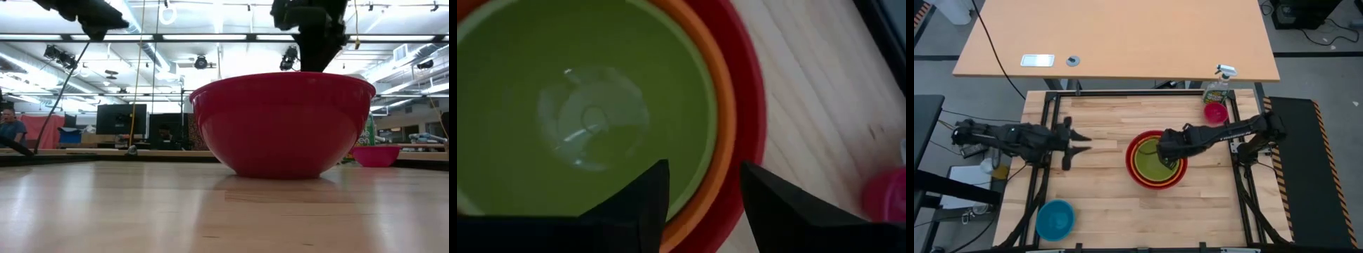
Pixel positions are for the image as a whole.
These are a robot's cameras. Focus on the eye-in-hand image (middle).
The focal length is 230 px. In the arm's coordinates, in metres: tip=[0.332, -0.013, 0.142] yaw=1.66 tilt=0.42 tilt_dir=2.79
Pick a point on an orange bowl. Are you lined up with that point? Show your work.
Orange bowl: pixel (725, 134)
Where the gripper would land: (677, 151)
Error right in the image ≈ 0.033 m
Error up in the image ≈ 0.015 m
Image right, in the arm's axes = (cos(yaw), sin(yaw)) = (cos(1.66), sin(1.66)) = (-0.089, 0.996)
Image up, in the arm's axes = (-sin(yaw), cos(yaw)) = (-0.996, -0.089)
Move = error right * image right + error up * image up = 0.033 * (-0.089, 0.996) + 0.015 * (-0.996, -0.089) = (-0.018, 0.032) m
Target = tip + move = (0.332, -0.013) + (-0.018, 0.032) = (0.314, 0.019) m
Distance to move = sqrt((-0.018)^2 + 0.032^2) = 0.037 m
Lined up (within 0.02 m)? 0.037 >= 0.02, so no
